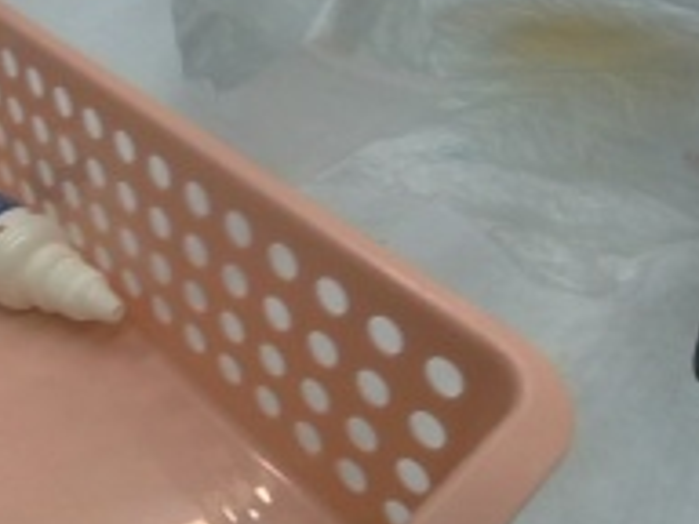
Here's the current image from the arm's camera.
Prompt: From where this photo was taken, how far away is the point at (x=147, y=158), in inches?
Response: 7.7 inches.

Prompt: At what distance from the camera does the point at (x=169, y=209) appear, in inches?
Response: 7.8 inches.

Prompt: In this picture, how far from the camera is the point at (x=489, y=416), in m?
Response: 0.149 metres.

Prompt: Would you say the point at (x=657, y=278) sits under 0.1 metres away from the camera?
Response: No.

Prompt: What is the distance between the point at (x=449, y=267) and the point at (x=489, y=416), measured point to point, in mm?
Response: 140 millimetres.

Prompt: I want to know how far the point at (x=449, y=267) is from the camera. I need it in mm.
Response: 287 millimetres.

